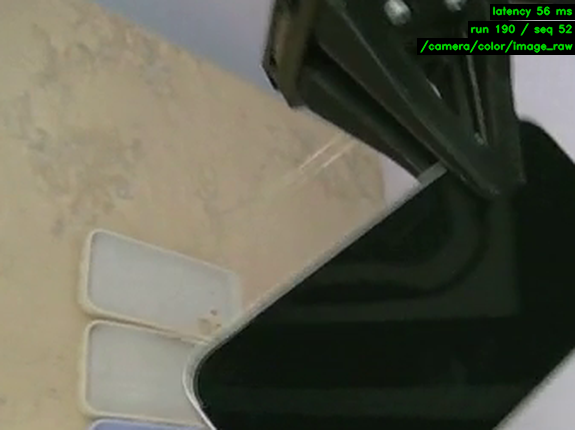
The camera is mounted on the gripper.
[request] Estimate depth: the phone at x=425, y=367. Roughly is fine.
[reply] The camera is 18 cm from the phone at x=425, y=367.
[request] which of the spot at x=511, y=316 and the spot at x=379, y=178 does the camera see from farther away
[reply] The spot at x=379, y=178 is more distant.
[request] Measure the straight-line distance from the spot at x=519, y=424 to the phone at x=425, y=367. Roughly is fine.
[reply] approx 52 cm
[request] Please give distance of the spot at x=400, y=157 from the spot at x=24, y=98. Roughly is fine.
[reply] It's about 45 cm.
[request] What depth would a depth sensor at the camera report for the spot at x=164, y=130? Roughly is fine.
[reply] Around 68 cm.
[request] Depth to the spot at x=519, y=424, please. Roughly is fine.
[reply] The camera is 64 cm from the spot at x=519, y=424.
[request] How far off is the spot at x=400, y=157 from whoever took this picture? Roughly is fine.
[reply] That's 22 cm.
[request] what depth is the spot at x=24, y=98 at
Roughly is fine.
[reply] Somewhere near 59 cm.
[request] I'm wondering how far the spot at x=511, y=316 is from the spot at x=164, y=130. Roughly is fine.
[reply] About 53 cm apart.
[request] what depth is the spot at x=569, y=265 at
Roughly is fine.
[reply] 20 cm or so.
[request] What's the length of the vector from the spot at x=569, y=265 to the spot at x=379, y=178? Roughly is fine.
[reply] 70 cm or so.
